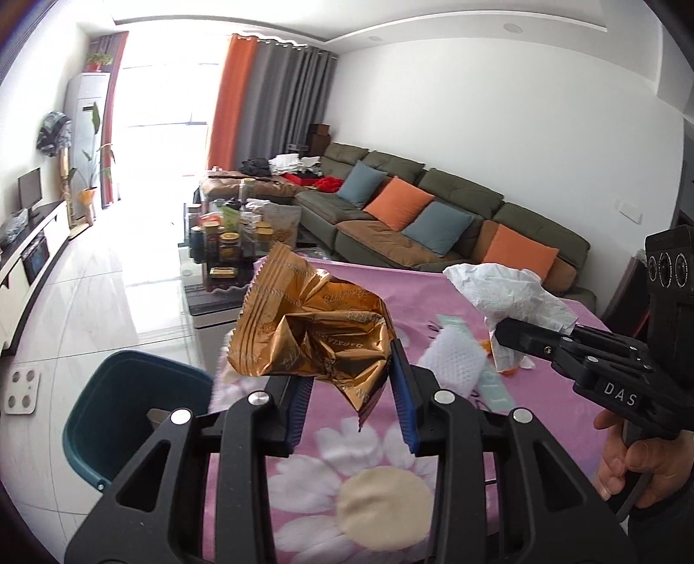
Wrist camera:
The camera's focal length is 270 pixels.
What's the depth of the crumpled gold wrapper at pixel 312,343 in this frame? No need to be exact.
around 10 cm
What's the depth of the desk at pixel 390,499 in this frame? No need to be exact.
around 16 cm
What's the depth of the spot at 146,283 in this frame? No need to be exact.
around 140 cm
